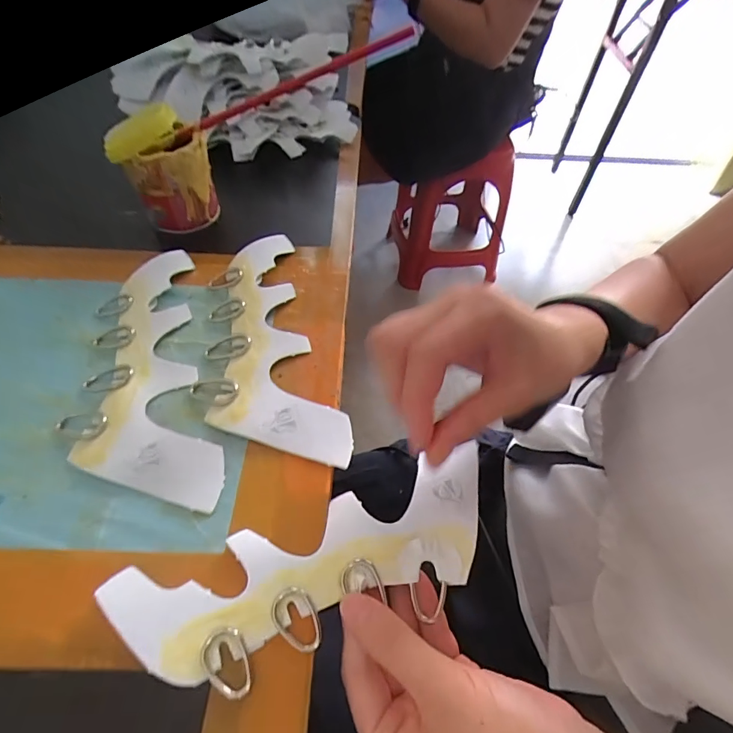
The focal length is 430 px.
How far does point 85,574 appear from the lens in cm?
21.9

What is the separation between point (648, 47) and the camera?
1415mm

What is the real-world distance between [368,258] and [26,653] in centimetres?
145.6

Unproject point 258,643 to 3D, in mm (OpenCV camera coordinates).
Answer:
(-51, 132, 203)

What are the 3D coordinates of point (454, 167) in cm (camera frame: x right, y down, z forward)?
(24.2, -54.6, 117.6)

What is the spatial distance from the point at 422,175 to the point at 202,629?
119.0cm

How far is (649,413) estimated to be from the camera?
265 mm

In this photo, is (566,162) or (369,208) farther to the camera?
(566,162)

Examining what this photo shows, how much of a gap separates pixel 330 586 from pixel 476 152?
1.21m

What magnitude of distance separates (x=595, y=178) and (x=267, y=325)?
1.93 meters

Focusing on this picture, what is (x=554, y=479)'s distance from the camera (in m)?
0.38

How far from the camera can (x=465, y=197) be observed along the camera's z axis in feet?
5.31

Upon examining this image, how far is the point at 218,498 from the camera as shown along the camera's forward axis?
0.803 feet

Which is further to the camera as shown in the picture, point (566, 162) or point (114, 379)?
point (566, 162)

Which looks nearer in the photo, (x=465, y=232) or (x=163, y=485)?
(x=163, y=485)

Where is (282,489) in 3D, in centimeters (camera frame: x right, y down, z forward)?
(-4.9, 7.2, 24.9)

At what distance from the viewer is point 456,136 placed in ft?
3.44

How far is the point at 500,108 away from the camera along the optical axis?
3.481 feet

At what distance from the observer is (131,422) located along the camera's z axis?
10.47 inches

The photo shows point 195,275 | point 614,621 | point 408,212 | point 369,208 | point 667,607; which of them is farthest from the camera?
point 408,212

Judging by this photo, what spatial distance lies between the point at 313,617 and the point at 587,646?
0.20m

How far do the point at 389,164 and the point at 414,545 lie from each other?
1091mm

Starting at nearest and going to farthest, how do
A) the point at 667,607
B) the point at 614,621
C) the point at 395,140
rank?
the point at 667,607 < the point at 614,621 < the point at 395,140
